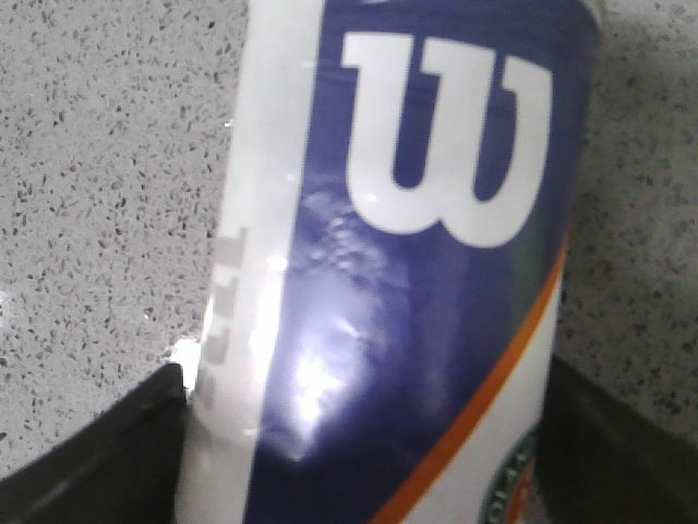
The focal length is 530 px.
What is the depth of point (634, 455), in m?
0.070
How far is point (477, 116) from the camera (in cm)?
7.7
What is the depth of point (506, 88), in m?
0.078
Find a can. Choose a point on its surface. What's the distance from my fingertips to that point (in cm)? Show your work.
Where the fingertips would meet: pixel (356, 395), depth ≈ 11.7 cm
Can: pixel (378, 328), depth ≈ 7.7 cm
Forward = object depth − fingertip depth = 7.7 − 11.7 = -4.0 cm
Right of the fingertips ≈ 0.3 cm
Down from the fingertips ≈ -2.1 cm
Total distance = √(forward² + right² + down²) = √((-4.0)² + 0.3² + (-2.1)²) = 4.5 cm
